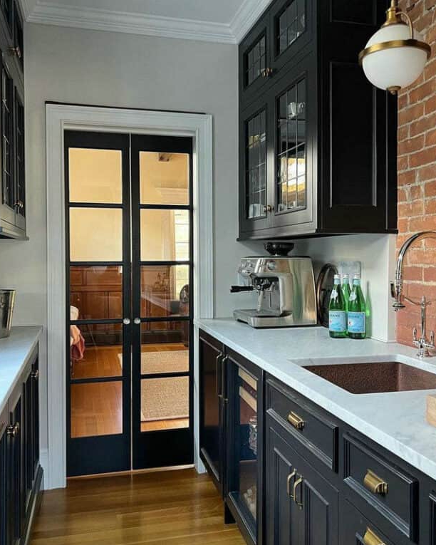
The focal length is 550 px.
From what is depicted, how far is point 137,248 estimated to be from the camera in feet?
11.3

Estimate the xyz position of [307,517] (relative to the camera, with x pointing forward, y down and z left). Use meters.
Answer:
(1.73, 0.78, -0.28)

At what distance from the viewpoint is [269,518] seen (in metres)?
2.13

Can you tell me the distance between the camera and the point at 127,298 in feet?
11.3

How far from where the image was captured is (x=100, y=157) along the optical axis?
340cm

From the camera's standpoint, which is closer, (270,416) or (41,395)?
(270,416)

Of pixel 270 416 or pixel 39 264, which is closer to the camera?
pixel 270 416

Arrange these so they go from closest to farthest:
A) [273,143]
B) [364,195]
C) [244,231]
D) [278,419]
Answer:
[278,419] → [364,195] → [273,143] → [244,231]

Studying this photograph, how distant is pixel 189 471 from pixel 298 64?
2484 mm

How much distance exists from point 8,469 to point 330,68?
2.03m

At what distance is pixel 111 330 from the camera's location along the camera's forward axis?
11.3 ft

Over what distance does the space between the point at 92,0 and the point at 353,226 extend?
1979 mm

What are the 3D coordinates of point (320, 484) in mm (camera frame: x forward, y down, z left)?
(1631, 633, -307)

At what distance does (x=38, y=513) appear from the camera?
2.94 meters

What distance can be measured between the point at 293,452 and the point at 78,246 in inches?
80.0

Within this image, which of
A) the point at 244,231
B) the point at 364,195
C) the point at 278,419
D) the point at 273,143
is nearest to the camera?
the point at 278,419

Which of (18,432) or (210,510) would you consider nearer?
(18,432)

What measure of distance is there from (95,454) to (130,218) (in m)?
1.48

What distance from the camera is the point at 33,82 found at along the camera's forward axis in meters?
3.21

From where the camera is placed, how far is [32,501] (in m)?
2.68

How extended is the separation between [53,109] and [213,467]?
7.40 feet

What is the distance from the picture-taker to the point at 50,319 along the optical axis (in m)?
3.26

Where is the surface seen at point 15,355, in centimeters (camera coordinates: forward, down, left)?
(236, 36, 86)
